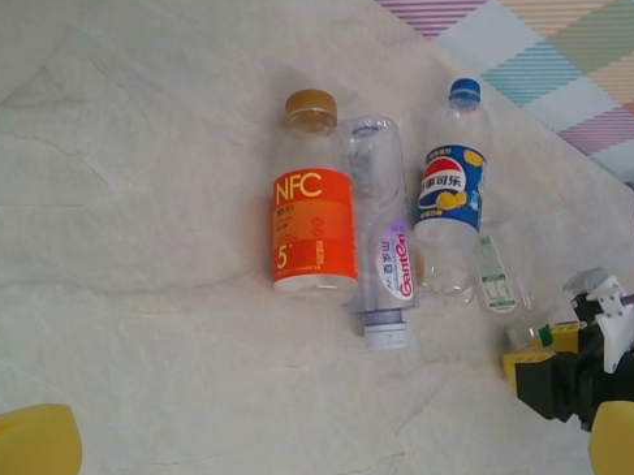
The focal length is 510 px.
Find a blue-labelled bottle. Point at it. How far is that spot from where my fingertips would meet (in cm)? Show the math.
Where the fingertips would meet: pixel (334, 430), depth ≈ 9.3 cm
Blue-labelled bottle: pixel (448, 212), depth ≈ 43.1 cm
Forward = object depth - fingertip depth = 43.1 - 9.3 = 33.8 cm
Right of the fingertips ≈ 9.9 cm
Down from the fingertips ≈ -5.6 cm
Distance = sqrt(forward^2 + right^2 + down^2) = sqrt(33.8^2 + 9.9^2 + (-5.6)^2) = 35.7 cm
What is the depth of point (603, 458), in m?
0.092
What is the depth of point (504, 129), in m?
0.614
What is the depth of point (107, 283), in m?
0.305
